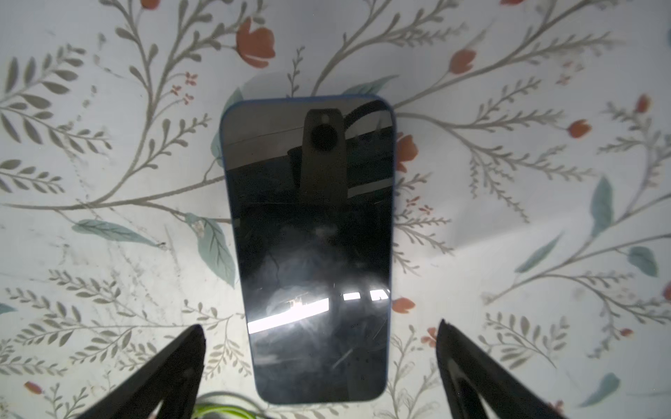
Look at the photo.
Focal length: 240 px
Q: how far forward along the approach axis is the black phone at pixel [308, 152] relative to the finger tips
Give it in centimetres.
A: 3.9 cm.
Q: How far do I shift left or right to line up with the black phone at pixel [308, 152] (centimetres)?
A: Left by 0.8 cm.
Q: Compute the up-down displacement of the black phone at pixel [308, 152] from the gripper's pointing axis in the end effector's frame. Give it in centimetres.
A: Up by 6.2 cm.
